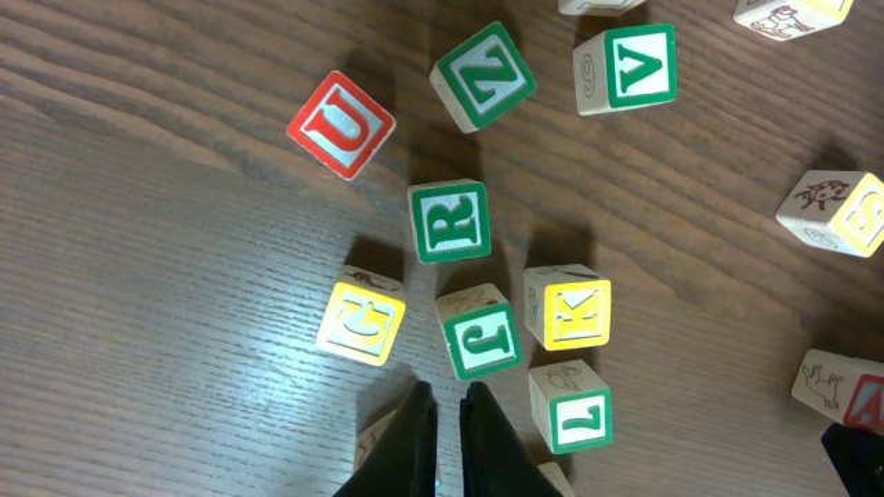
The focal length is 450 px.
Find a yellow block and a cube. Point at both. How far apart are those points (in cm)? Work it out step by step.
Yellow block: at (363, 315), depth ~ 18.2 cm
Cube: at (625, 61), depth ~ 17.6 cm
Difference across the image ~ 14.5 cm
Depth difference = 18.2 - 17.6 = 0.6 cm
Distance = sqrt(difference across the image**2 + depth difference**2) = sqrt(14.5**2 + 0.6**2) = 14.5 cm
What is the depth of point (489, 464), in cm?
6.4
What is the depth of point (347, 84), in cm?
16.4
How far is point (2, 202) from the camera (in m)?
0.184
